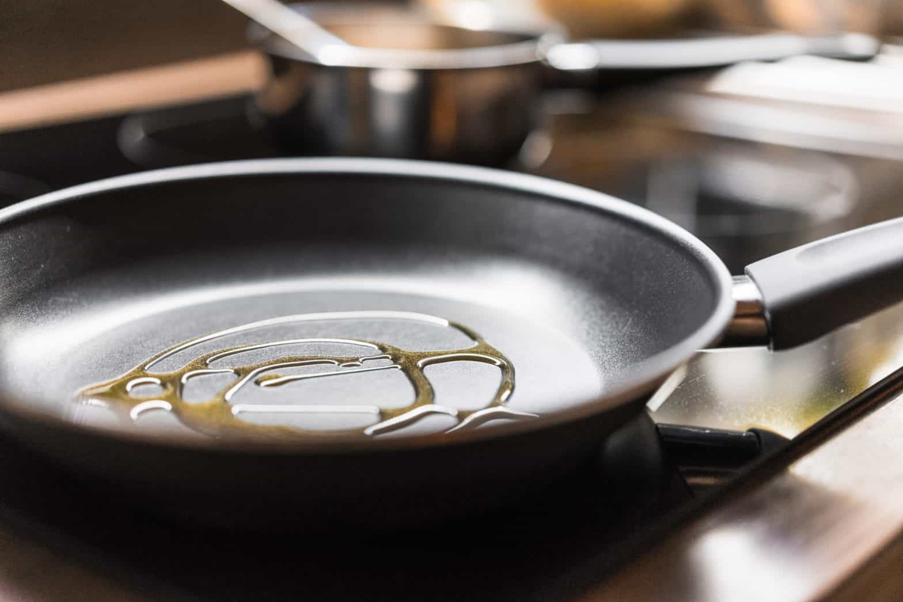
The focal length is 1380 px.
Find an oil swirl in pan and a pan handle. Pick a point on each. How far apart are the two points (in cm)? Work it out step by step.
Oil swirl in pan: pixel (265, 376), depth ≈ 43.8 cm
Pan handle: pixel (705, 50), depth ≈ 72.7 cm
Offset in the image plane ≈ 24.8 cm
Depth offset = 72.7 - 43.8 = 28.9 cm
Straight-line distance = √(offset in the image plane² + depth offset²) = √(24.8² + 28.9²) = 38.1 cm
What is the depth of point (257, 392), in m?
0.431
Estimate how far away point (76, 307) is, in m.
0.486
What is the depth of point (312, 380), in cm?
43.9
